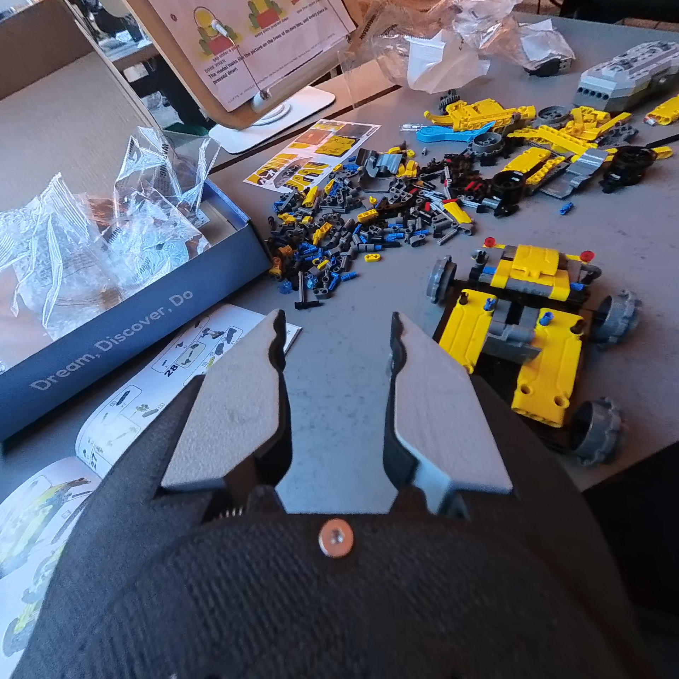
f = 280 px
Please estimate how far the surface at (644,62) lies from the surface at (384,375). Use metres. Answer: approx 0.439 m
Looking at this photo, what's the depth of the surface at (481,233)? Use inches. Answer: It's about 11.0 in away.
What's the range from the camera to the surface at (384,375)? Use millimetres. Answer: I'd estimate 224 mm.
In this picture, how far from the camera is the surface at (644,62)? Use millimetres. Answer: 303 mm, roughly.
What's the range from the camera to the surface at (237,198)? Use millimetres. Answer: Close to 417 mm.
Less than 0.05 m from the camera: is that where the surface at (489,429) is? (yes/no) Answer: no
